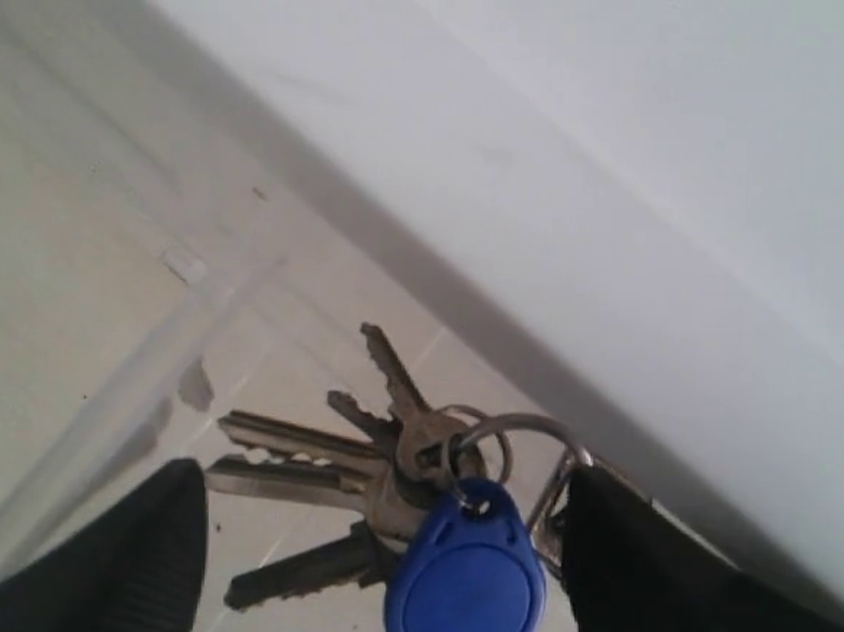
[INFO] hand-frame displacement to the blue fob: 1.2 cm to the right, 1.2 cm down, 0.6 cm back.
